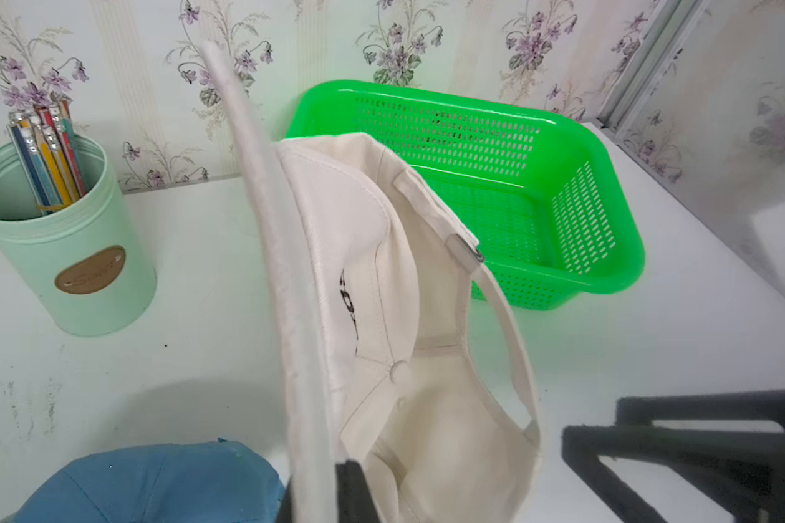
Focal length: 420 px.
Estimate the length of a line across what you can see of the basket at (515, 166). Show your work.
Physical size ≈ 36.3 cm
Opposite edges: (373, 84), (635, 281)
Apparent size = sqrt((635 - 373)^2 + (281 - 84)^2) = 328 px
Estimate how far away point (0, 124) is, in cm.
47.9
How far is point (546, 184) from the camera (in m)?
0.566
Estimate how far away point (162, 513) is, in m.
0.237
